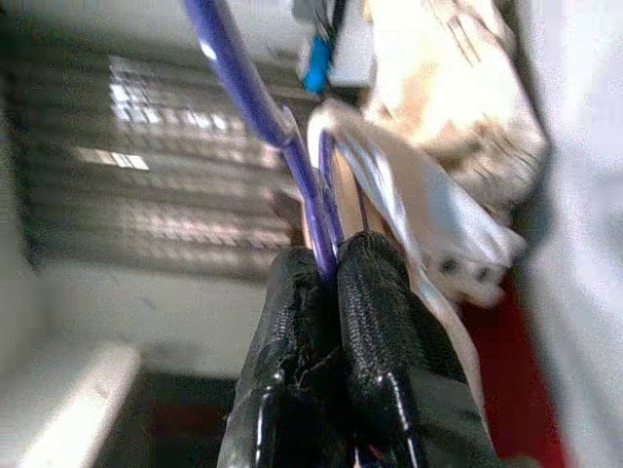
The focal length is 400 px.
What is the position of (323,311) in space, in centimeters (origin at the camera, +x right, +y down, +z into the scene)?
(0.2, 1.5, 7.1)

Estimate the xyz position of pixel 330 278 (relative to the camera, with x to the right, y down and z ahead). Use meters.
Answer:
(0.004, 0.010, 0.078)

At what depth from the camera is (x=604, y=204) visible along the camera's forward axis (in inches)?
8.64

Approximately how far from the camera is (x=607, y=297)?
202 mm

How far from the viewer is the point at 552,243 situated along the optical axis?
0.24m

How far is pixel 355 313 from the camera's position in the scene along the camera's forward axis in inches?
2.58

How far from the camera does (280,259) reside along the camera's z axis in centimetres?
8.4

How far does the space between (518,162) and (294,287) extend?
0.843 feet

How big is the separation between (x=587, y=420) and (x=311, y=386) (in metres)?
0.20

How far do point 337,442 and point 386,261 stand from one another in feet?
0.10

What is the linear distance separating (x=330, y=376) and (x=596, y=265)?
213 mm

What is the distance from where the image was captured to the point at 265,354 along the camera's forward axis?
0.203ft

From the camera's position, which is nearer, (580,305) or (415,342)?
(415,342)

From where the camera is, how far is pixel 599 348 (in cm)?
19.8

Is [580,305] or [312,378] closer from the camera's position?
[312,378]

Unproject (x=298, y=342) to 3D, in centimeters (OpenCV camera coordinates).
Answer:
(-0.2, 1.8, 6.3)

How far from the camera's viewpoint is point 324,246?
84 mm

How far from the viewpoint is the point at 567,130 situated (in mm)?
260

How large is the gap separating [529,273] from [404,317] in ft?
0.73
